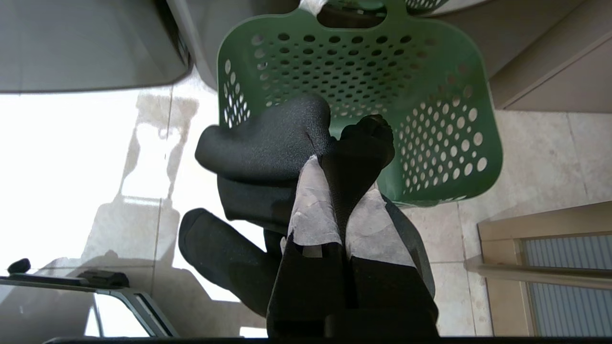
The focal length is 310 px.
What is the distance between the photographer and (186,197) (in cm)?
66.7

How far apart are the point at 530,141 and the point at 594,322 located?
46.6 centimetres

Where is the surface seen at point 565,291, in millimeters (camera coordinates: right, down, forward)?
(413, 191, 494)

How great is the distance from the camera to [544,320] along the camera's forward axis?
1.779 feet

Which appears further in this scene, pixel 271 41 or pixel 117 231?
pixel 117 231

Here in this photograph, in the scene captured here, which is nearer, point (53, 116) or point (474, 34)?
point (474, 34)

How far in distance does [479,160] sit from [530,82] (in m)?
0.362

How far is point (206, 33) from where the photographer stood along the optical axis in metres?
0.528

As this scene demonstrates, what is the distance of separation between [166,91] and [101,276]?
0.416m

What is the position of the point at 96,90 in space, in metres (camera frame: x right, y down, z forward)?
(-0.474, -0.184, 0.700)

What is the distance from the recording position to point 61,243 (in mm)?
623

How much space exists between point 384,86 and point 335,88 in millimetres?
95

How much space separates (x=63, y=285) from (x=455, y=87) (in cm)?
62.6

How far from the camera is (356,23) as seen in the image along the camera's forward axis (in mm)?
458

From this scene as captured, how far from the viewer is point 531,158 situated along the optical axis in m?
0.771

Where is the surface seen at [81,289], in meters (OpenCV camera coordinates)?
(-0.285, 0.148, 0.391)

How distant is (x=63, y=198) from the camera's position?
647 mm

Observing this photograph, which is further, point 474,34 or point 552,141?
point 552,141

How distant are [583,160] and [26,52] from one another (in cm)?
124.0

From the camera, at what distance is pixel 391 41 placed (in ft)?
1.629

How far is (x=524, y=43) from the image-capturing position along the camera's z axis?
0.570m
